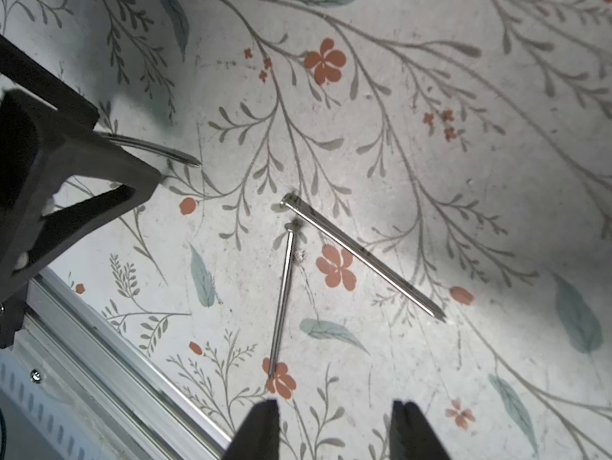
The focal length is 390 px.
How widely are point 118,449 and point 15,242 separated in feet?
0.632

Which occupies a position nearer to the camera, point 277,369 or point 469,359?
point 469,359

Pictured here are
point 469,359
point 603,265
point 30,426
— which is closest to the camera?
point 603,265

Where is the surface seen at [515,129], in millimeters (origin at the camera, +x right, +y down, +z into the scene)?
(67, -30, 115)

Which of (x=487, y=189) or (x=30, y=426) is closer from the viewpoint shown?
(x=487, y=189)

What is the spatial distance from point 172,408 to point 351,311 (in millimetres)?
132

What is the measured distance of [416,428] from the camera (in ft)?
0.272

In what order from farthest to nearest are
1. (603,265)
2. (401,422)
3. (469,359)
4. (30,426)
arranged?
1. (30,426)
2. (469,359)
3. (603,265)
4. (401,422)

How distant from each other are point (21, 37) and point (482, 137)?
24.1cm

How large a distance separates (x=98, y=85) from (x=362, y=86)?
0.139 m

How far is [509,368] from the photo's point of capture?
13.5 centimetres

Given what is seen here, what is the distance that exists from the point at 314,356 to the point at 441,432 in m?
0.059

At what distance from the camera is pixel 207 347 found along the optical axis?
0.672 ft

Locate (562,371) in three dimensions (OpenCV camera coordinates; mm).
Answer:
(87, 44, 126)

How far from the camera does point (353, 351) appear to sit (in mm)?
165

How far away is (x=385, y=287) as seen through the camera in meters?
0.150

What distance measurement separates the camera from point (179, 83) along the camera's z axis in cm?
17.3

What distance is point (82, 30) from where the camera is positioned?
0.633 feet

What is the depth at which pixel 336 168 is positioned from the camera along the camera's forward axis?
147 mm

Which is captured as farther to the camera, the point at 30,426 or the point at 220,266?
the point at 30,426

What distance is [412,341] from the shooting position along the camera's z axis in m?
0.150

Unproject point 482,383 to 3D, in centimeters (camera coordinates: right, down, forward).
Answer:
(6.6, 5.2, 14.1)
